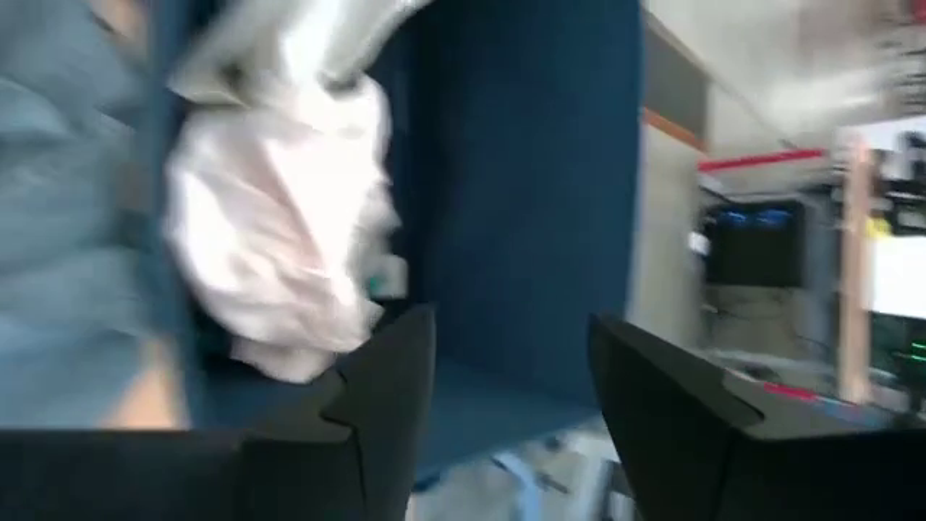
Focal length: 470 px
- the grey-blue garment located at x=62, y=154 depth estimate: 31.8 cm.
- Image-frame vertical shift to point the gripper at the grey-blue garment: Up.
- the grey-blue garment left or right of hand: Left.
